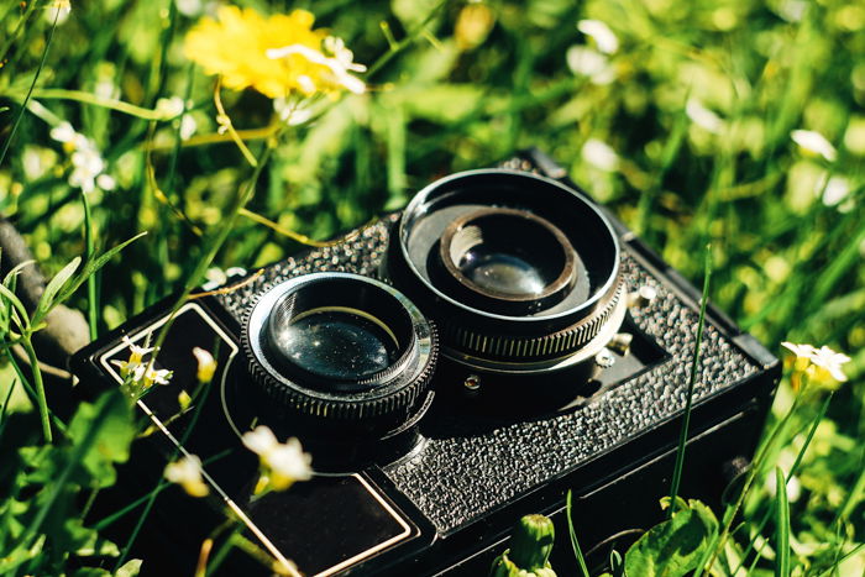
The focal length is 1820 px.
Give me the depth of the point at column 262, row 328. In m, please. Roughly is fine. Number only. 0.35
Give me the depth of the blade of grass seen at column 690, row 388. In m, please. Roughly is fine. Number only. 0.36
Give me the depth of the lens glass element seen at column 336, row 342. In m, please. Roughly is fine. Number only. 0.36
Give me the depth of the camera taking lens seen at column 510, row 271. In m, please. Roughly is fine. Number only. 0.39
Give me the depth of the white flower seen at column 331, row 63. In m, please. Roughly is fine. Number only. 0.34
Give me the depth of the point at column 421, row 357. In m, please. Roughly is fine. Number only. 0.35
